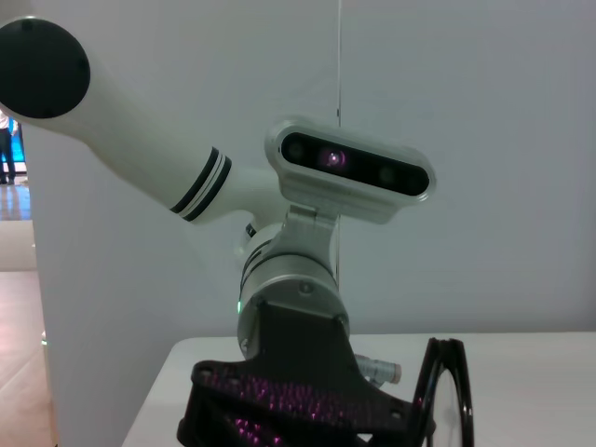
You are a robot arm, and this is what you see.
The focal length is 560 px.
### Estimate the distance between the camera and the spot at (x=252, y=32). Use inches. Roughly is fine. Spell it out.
twenty-six inches

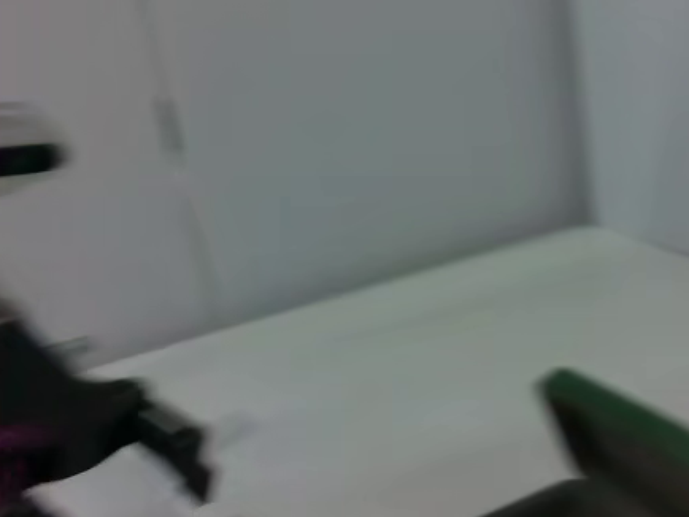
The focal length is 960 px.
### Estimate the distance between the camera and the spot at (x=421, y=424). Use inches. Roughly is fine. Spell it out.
twenty-four inches

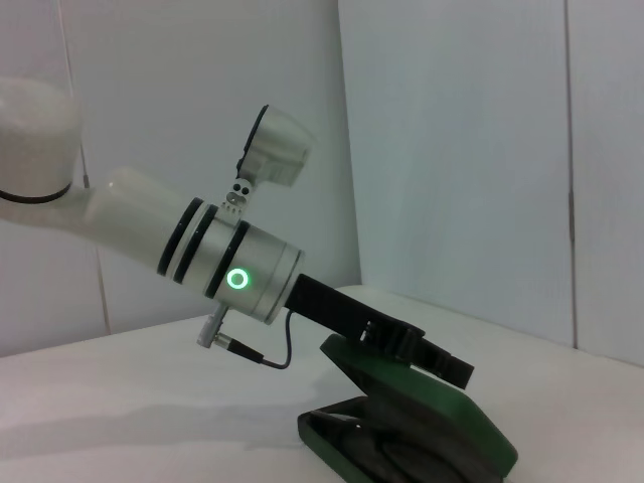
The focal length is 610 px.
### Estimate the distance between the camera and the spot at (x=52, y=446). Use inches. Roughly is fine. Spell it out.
nineteen inches

